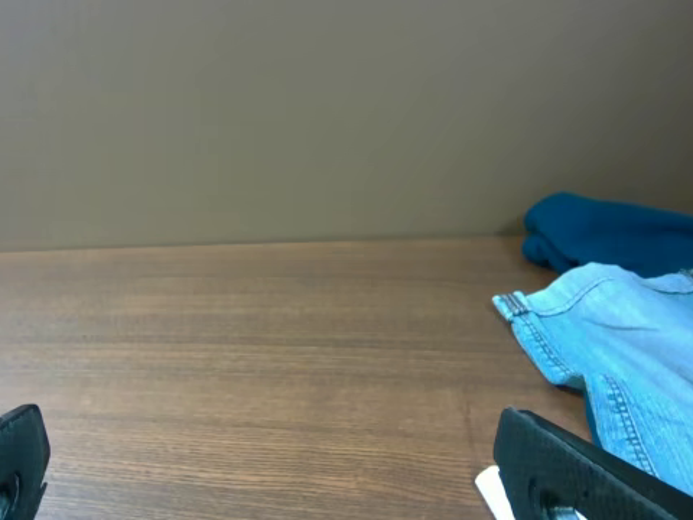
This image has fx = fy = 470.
In the photo, the blue garment at (630,338) is found to the right of the gripper.
